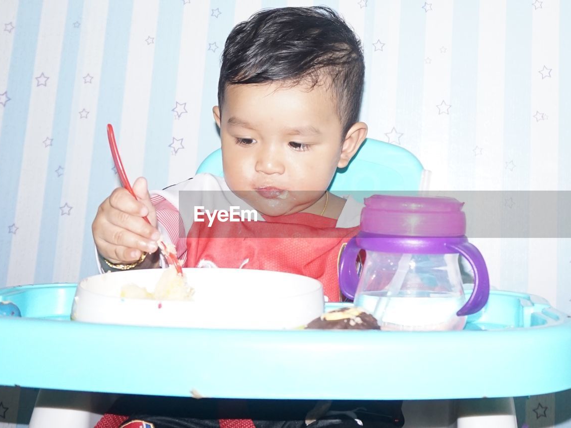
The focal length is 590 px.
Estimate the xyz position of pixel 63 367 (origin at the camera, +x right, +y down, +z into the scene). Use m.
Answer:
(-0.16, 0.11, 0.42)

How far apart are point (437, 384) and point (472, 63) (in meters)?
0.89

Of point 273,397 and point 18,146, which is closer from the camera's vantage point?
point 273,397

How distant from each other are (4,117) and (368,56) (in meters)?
0.74

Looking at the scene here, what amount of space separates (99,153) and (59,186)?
0.11 meters

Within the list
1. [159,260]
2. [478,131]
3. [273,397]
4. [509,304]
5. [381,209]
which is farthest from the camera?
[478,131]

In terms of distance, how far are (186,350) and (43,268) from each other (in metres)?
0.87

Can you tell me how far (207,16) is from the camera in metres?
1.18

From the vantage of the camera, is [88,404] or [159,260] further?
[159,260]

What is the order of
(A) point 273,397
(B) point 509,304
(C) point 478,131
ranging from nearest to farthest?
(A) point 273,397 → (B) point 509,304 → (C) point 478,131

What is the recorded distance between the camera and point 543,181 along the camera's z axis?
1149 millimetres

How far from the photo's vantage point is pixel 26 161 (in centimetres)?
118

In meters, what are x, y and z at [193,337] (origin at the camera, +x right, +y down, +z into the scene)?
(-0.07, 0.09, 0.41)

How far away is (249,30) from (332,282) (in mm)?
443

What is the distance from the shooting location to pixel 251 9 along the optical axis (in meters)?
1.17

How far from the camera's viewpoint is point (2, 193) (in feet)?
3.89

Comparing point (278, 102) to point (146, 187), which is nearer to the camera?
point (146, 187)

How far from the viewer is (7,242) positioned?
3.89 feet

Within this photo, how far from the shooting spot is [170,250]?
0.69 m

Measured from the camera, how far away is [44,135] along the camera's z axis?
118 cm

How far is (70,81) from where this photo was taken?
3.88 feet

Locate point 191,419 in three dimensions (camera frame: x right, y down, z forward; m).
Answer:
(-0.11, 0.24, 0.67)

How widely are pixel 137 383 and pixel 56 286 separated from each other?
0.35 meters
